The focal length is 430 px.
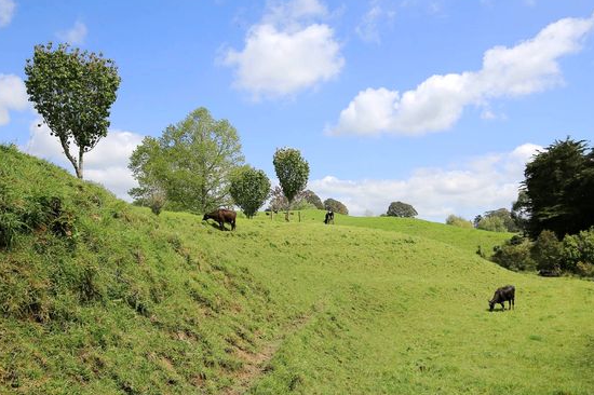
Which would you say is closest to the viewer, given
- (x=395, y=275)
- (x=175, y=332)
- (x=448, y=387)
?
(x=175, y=332)

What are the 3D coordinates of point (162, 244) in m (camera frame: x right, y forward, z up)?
(-4.87, 15.84, -1.70)

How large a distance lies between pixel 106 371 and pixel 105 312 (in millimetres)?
1915

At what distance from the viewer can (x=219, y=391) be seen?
10.7 m

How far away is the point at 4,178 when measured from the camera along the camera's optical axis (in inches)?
432

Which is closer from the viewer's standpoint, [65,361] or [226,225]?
[65,361]

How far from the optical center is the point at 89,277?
10.8 m

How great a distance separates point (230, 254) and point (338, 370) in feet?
37.6

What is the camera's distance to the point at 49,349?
27.7ft

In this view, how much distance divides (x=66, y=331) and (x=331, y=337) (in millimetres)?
11043

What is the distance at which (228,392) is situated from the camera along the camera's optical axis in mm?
10858

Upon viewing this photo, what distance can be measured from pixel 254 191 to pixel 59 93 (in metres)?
27.4

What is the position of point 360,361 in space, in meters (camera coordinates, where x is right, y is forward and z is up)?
(2.40, 16.52, -6.19)

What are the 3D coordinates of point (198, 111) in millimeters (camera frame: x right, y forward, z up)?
(-15484, 67765, 13483)

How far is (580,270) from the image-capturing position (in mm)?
51078

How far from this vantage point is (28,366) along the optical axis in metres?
7.77

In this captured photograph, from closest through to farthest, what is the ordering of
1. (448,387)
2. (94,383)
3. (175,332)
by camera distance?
(94,383), (175,332), (448,387)

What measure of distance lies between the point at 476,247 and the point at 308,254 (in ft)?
159

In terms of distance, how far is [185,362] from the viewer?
429 inches

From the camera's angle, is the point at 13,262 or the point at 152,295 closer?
the point at 13,262

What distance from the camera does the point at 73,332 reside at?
924 cm

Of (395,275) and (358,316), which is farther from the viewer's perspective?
(395,275)

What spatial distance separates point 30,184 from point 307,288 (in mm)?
16025
